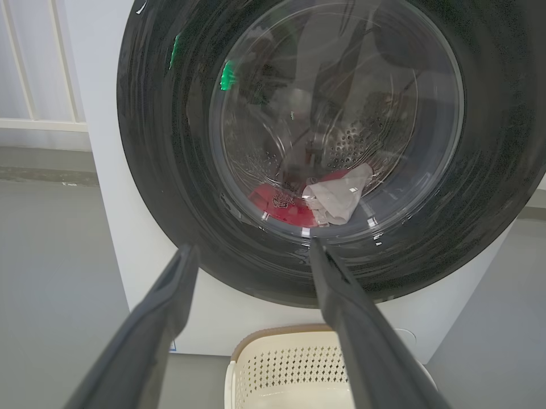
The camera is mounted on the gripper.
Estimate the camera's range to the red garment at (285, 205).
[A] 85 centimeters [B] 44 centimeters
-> B
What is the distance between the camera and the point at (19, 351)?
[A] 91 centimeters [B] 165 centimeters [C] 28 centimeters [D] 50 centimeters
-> D
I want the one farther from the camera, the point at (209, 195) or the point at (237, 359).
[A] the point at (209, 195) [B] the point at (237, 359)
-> B
